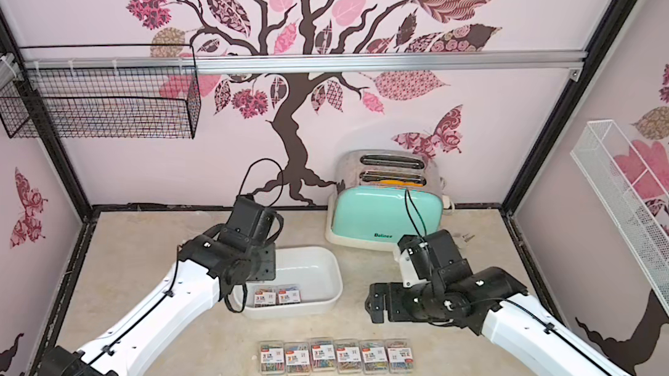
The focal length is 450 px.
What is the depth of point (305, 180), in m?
1.22
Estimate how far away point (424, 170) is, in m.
1.08
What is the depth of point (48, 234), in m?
1.08
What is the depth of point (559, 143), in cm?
108.0
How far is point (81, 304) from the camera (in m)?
1.04
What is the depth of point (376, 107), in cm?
105.5
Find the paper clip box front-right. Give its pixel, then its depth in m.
(400, 360), 0.928 m
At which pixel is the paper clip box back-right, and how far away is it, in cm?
(349, 352), 93.3 cm
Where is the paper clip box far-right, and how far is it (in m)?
(322, 351), 0.933 m
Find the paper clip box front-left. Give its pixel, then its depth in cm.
(271, 354), 93.1 cm
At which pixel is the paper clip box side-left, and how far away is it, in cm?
(298, 354), 93.0 cm
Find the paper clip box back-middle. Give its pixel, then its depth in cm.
(375, 352), 93.0 cm
